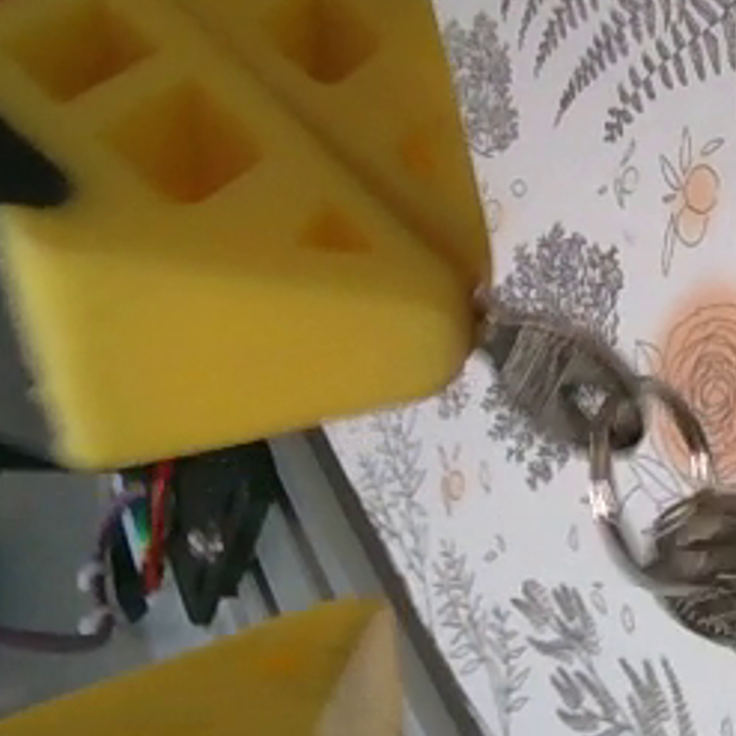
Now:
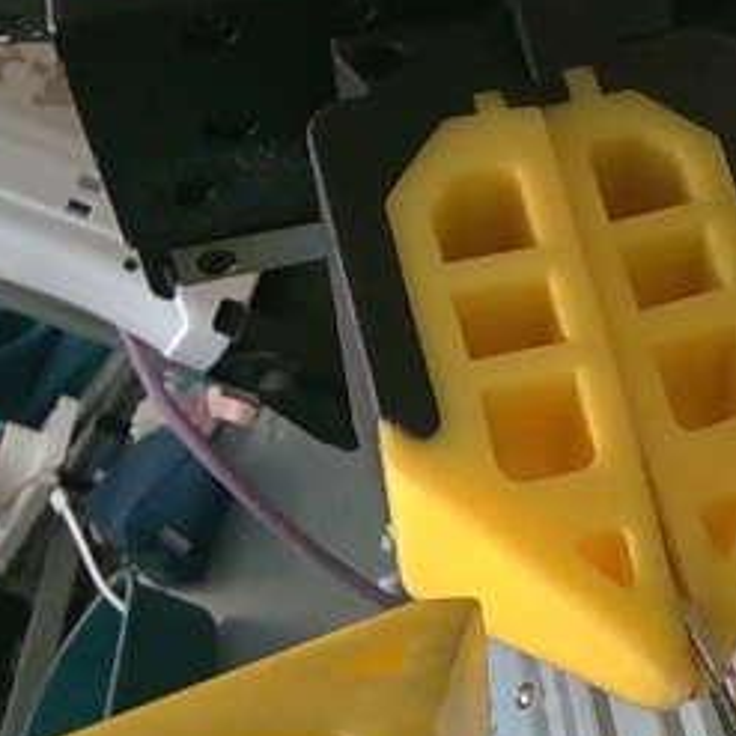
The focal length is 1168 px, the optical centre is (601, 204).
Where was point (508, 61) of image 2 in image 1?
moved
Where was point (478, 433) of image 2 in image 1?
moved
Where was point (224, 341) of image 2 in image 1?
out of view
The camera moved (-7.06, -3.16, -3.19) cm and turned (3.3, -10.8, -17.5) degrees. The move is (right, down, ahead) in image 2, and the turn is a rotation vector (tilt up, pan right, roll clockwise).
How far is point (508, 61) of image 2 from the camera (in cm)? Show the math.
In image 1: it moved, so can't triangulate
Estimated depth ≈ 13.4 cm
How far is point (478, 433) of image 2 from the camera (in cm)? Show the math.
In image 1: it moved, so can't triangulate
Estimated depth ≈ 11.6 cm
